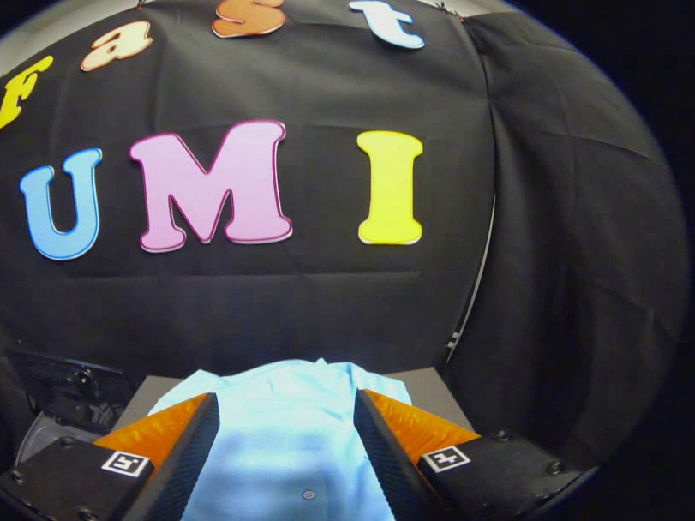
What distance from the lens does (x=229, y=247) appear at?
22.04 inches

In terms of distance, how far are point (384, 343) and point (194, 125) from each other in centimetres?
76.4

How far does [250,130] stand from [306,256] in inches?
13.32

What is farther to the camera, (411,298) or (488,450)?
(411,298)

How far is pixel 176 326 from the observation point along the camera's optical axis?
0.566 metres

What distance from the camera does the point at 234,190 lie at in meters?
0.536

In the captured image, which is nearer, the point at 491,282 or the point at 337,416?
the point at 337,416

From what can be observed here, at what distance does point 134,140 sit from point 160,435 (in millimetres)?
685

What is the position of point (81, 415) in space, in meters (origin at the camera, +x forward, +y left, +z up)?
(0.248, 0.455, -0.319)

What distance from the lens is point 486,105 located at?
0.602 meters

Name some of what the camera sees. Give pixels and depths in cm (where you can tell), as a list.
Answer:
- dark machine (70, 388)
- light blue buttoned shirt (284, 472): 15.7 cm
- black cloth wall (263, 302): 60.4 cm

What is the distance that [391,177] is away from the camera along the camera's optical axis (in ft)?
1.960

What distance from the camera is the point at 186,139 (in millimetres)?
484

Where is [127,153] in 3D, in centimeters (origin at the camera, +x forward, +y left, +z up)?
(45.4, 48.2, 30.2)

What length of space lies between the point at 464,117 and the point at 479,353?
73.5cm

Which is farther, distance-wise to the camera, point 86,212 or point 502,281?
point 502,281

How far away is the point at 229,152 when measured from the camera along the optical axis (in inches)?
20.21

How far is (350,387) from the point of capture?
0.857 ft
